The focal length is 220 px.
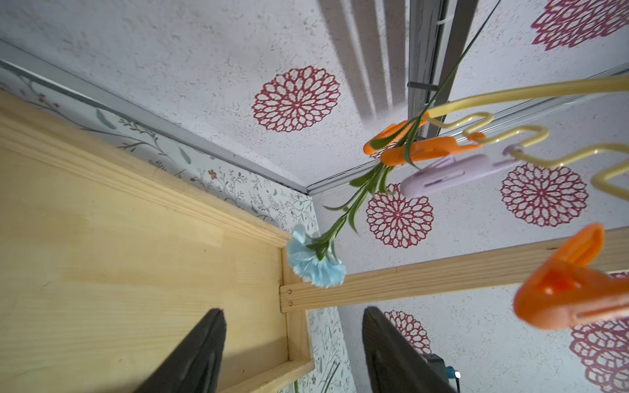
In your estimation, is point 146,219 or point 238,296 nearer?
point 146,219

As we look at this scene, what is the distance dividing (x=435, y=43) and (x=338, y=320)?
709mm

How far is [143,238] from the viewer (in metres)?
0.246

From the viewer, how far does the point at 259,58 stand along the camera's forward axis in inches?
12.05

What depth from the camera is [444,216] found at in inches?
27.37

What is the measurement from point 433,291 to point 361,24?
381 millimetres

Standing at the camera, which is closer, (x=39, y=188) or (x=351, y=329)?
(x=39, y=188)

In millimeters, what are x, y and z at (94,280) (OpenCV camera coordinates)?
(-186, 73, 199)

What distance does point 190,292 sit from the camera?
277 mm

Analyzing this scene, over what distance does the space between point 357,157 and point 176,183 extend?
0.584 m

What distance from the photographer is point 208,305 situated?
295mm

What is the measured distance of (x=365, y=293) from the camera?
0.382 metres

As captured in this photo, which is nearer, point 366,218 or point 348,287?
point 348,287

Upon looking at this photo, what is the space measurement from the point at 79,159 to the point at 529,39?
26.74 inches

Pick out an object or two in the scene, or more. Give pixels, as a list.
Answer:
- light blue carnation [314, 261]
- clothes hanger [544, 89]
- orange clothespin [422, 149]

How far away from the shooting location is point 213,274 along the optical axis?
31.6 centimetres

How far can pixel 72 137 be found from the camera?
0.600 feet

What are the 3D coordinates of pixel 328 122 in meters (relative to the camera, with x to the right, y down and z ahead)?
(0.066, -0.154, 0.499)
